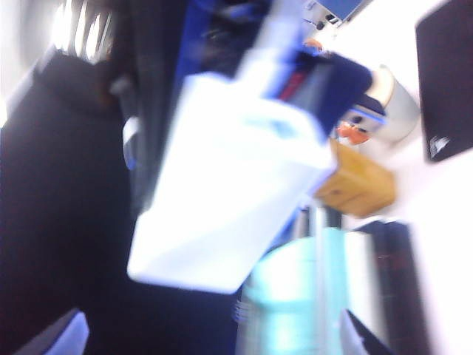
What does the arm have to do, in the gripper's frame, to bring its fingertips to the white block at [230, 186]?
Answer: 0.6 cm right, then 3.1 cm up, then 1.8 cm forward
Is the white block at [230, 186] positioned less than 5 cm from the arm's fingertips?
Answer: yes
